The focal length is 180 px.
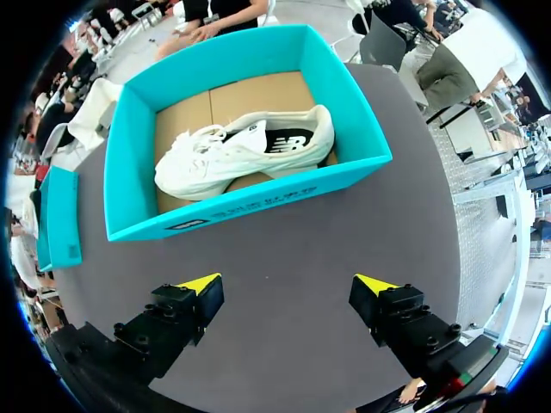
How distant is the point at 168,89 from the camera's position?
249 millimetres

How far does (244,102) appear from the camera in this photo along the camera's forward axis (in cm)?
31.2

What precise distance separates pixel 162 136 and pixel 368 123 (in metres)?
0.389

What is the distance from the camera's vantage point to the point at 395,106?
346 millimetres

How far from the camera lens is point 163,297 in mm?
60

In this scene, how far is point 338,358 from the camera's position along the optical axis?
0.928ft

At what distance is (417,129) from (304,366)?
2.034 feet

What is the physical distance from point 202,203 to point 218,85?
315 mm

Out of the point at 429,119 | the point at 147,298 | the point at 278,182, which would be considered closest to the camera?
the point at 278,182

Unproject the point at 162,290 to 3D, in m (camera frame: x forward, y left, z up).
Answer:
(0.066, 0.061, -0.038)

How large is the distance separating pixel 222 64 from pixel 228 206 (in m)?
0.298

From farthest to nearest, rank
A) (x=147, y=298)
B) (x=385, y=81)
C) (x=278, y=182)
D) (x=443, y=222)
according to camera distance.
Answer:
(x=385, y=81)
(x=443, y=222)
(x=147, y=298)
(x=278, y=182)

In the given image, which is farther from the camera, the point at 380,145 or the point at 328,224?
the point at 328,224

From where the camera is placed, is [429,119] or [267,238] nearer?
[267,238]

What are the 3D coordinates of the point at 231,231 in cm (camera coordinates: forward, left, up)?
(29.7, 9.6, -3.3)

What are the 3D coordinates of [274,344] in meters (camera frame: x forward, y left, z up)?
(0.281, 0.026, -0.257)

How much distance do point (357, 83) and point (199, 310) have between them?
507 millimetres

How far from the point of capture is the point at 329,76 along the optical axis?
0.226 m

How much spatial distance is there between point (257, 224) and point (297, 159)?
133 mm

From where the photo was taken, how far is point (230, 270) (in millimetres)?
291

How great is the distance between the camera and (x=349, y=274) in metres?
0.301

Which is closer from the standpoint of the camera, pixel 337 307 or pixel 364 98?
pixel 364 98

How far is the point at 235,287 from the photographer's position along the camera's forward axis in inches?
11.36
